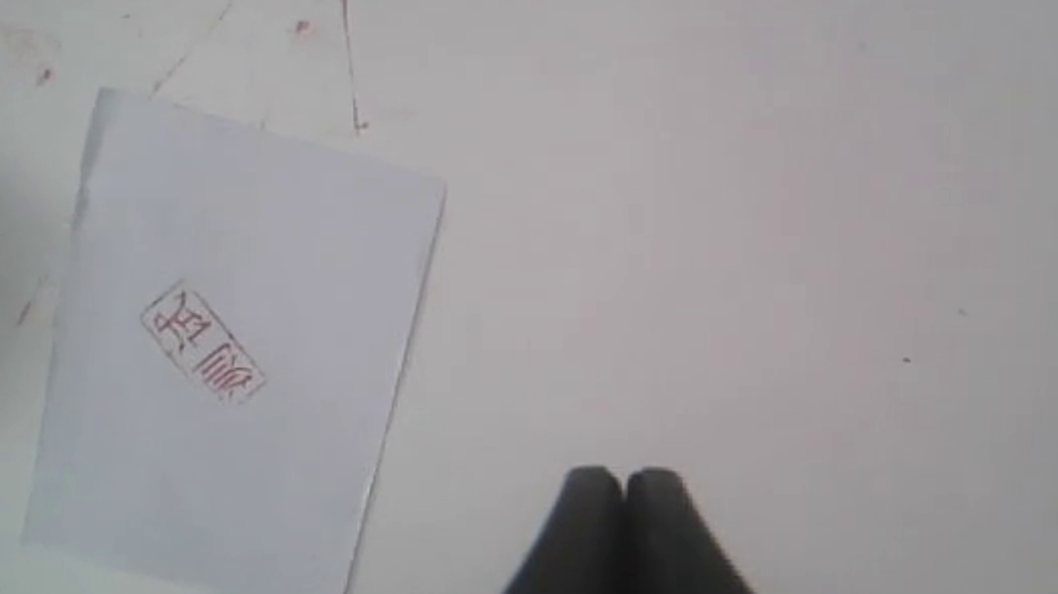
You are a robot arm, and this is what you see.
[request] How wide is the red stamp at (x=188, y=330), so I know how far to open the claw?
[reply] 1.8 cm
[request] How wide is the white paper, so I know how far to open the claw?
[reply] 10.5 cm
[request] What's the real length of the red stamp at (x=188, y=330), longest dimension?
[reply] 3.9 cm
[request] Find the distance between the white paper and the camera.
[reply] 29.6 cm
